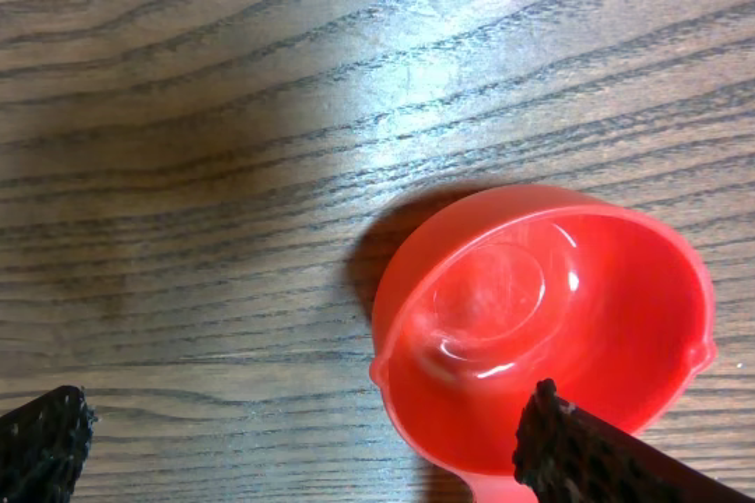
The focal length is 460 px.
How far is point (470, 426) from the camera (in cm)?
10.7
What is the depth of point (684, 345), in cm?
9.0
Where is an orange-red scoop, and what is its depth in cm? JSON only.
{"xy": [548, 322], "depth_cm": 11.5}
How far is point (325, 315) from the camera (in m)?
0.118
